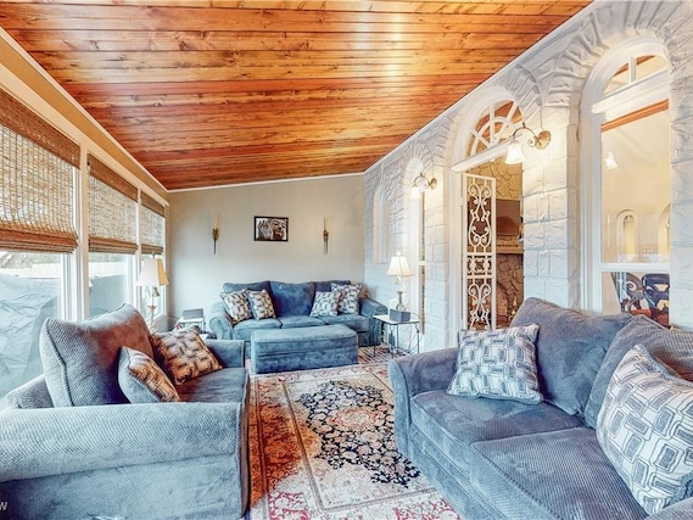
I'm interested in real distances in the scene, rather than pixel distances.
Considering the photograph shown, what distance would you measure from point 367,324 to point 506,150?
2.75 metres

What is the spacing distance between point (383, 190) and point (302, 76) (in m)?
2.99

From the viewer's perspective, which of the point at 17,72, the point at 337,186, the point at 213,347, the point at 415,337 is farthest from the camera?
the point at 337,186

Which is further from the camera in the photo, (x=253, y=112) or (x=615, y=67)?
(x=253, y=112)

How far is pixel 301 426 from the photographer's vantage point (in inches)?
99.2

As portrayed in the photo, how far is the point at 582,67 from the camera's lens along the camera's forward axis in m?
2.22

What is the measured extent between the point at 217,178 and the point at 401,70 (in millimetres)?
3169

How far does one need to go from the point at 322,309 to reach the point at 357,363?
3.89 ft

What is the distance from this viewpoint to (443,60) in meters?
2.53

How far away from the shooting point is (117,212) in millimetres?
3097

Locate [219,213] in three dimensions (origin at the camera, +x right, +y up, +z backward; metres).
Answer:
(-1.96, 0.71, -5.26)

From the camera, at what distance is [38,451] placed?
4.49 ft

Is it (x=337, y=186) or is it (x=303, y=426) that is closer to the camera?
(x=303, y=426)

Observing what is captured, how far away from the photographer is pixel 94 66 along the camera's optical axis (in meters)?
1.96

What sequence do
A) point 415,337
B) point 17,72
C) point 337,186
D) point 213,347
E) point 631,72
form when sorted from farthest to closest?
point 337,186
point 415,337
point 213,347
point 631,72
point 17,72

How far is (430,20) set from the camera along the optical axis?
6.73 ft

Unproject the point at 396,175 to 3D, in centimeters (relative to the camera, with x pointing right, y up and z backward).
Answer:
(66, 114, -475)

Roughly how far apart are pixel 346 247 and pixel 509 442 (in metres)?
4.53

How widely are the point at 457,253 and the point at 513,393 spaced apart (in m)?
1.94

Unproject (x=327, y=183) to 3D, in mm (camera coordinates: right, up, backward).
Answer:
(-335, 1264, -5729)

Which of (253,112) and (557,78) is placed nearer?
(557,78)

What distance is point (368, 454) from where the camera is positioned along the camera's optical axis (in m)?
2.18

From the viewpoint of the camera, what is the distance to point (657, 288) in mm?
2031
